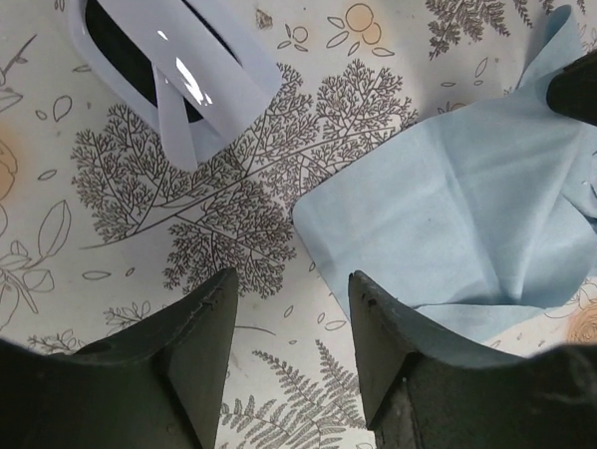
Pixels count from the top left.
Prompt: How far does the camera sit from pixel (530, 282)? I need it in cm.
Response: 19.6 cm

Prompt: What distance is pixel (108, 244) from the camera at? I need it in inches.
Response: 5.4 in

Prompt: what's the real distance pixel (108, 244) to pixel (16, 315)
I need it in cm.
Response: 3.9 cm

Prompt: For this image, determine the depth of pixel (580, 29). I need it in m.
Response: 0.179 m

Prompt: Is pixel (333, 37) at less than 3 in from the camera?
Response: no

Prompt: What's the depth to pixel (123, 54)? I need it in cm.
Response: 12.0 cm

